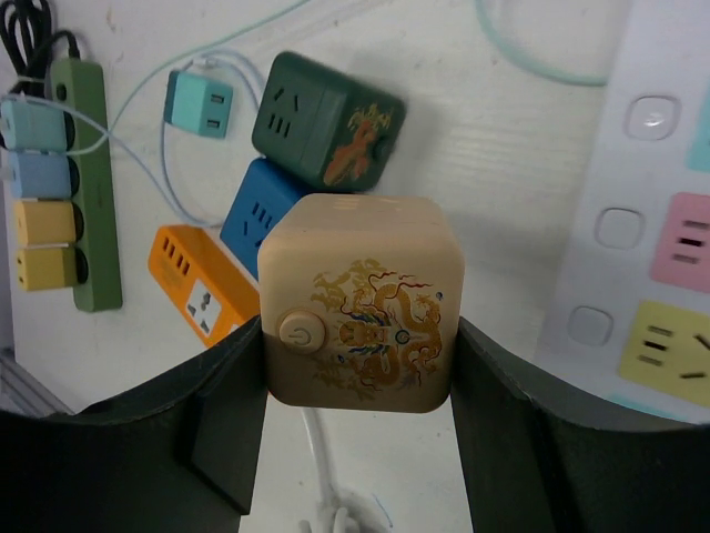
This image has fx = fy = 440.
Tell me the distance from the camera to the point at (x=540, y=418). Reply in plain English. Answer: Close to 6.9 centimetres.
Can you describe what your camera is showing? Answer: Your gripper is around a beige cube-shaped power socket above a white surface with several colourful power strips, sockets and cables.
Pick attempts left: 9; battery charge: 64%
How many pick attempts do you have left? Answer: 9 pick attempts
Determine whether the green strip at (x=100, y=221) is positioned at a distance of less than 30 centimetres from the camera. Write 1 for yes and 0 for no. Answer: 0
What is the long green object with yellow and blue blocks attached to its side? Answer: It is a power strip.
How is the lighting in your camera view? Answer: Somewhat dim
